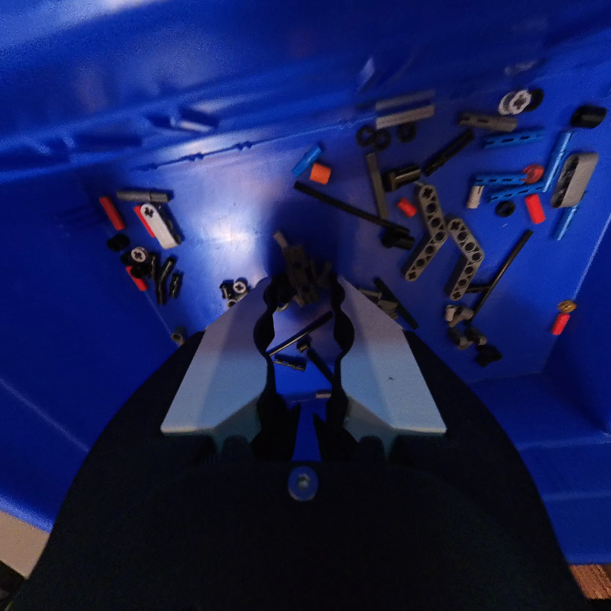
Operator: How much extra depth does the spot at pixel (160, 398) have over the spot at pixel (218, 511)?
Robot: 2.4 cm
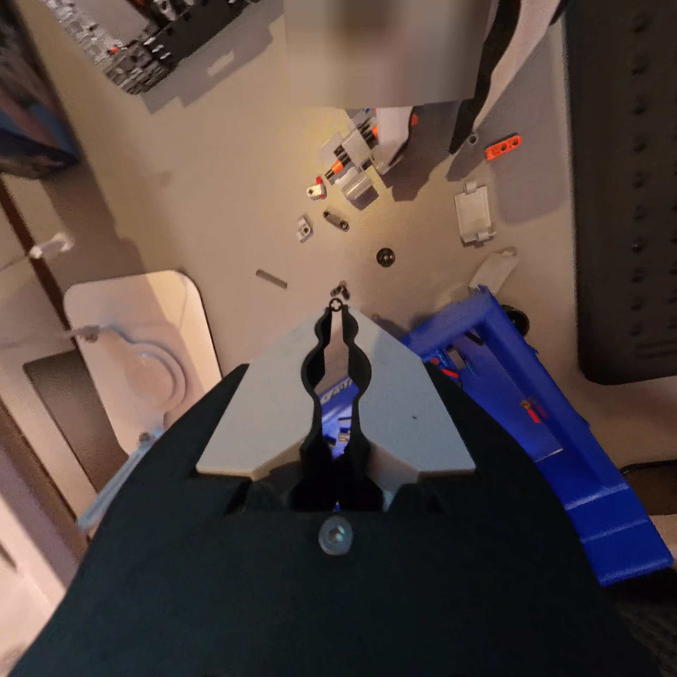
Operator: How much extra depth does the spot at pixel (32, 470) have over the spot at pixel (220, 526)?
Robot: 12.8 cm
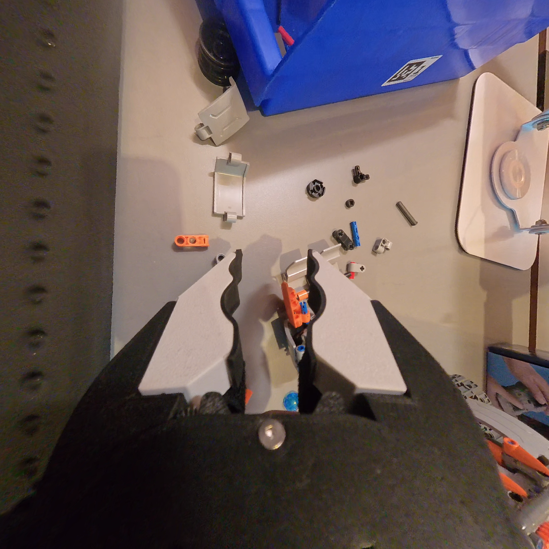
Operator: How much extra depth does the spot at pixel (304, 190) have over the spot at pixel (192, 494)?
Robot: 16.1 cm
